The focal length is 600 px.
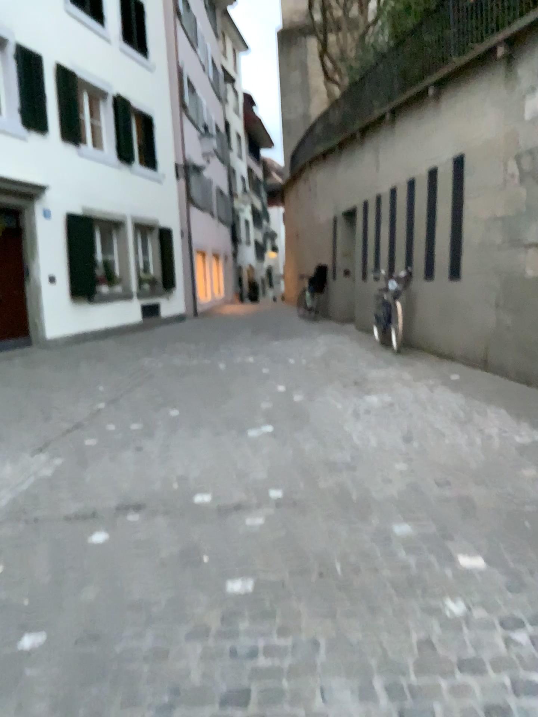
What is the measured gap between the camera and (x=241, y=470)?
13.0 ft

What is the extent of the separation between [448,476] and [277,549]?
1.26 metres

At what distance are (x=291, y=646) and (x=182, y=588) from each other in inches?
25.0

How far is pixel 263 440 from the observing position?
4.65 meters

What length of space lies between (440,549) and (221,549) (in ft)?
3.30

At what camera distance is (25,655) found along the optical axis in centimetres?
216

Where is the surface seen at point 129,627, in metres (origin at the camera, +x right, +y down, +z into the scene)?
(-0.52, 1.04, 2.26)

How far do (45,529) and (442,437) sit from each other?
2687 millimetres

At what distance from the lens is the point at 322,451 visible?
14.0ft

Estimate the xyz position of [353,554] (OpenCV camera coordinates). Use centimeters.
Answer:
(38, 91, 270)

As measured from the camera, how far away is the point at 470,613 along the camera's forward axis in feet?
7.13

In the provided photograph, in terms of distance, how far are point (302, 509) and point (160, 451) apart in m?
1.66

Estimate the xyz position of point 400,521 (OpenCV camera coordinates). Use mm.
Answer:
(660, 846, 2998)

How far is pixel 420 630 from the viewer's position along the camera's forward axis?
6.89 feet

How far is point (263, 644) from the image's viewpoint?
2100mm

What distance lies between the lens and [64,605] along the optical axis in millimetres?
2475

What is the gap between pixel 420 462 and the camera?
3828 mm
